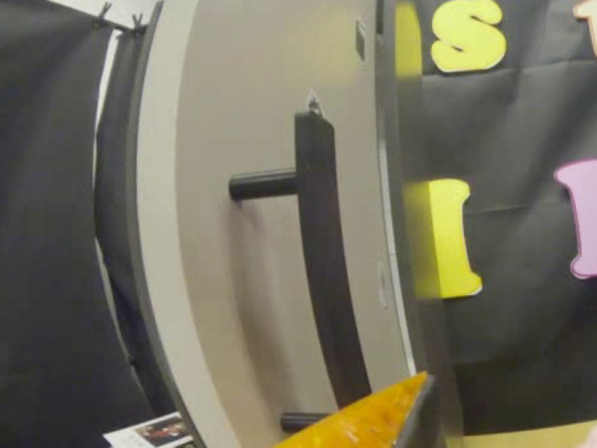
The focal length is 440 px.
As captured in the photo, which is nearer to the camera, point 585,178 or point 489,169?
point 585,178

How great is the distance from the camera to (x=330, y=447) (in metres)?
0.106

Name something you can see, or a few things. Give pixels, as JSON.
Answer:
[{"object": "black bar handle", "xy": [318, 257]}]

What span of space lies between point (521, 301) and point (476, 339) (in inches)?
6.22

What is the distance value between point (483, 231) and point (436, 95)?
41.5cm

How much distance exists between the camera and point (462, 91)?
3.163ft

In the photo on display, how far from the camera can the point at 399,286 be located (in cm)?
45.9

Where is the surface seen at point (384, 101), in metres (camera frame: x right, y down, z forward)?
(0.088, -0.152, 0.450)

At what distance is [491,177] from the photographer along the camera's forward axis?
0.923 m

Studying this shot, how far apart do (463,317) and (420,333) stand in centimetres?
57.2

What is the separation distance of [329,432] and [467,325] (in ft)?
3.076

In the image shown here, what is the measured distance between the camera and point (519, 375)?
87.4 cm

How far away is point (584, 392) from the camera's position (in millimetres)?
792

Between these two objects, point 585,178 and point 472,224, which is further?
point 472,224

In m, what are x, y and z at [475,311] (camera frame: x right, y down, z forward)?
(0.407, 0.243, 0.930)

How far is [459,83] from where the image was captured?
96.8 cm

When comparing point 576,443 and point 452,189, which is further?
point 452,189

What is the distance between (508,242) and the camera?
0.892 m
